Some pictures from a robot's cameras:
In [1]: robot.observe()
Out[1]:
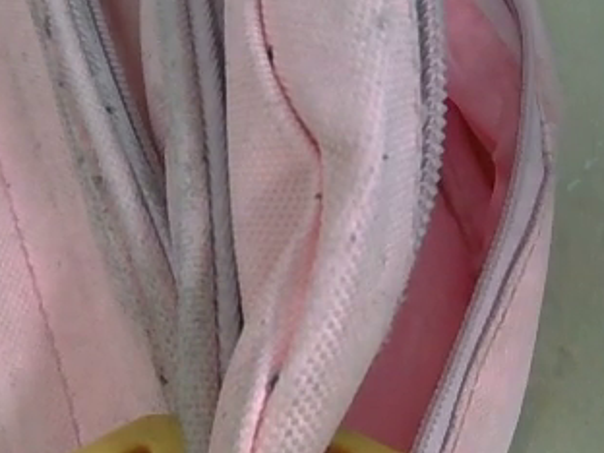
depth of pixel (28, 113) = 14.4 cm
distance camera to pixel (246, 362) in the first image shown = 7.0 cm
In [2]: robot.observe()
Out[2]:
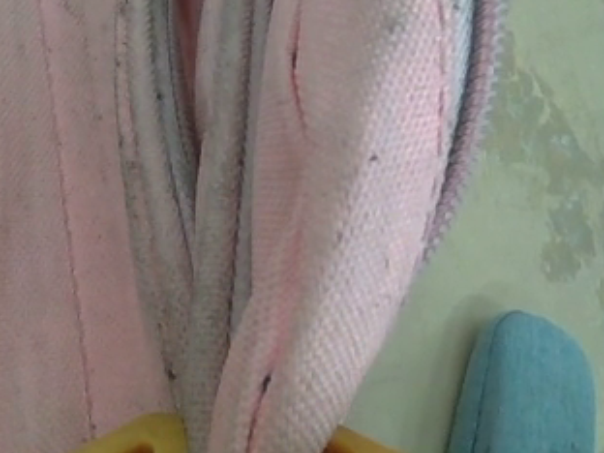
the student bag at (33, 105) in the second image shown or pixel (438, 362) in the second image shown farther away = pixel (438, 362) in the second image shown
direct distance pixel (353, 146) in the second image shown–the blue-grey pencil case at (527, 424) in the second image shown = 29.2 cm
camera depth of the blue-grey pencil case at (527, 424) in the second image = 33.4 cm
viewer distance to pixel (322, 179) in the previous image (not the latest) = 7.5 cm
